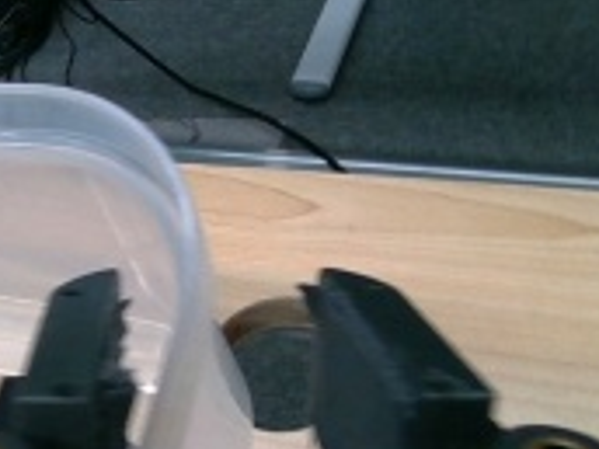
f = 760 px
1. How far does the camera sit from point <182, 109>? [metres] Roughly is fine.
1.36 metres
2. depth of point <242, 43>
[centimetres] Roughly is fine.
146 centimetres
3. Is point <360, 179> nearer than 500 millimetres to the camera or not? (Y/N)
Y
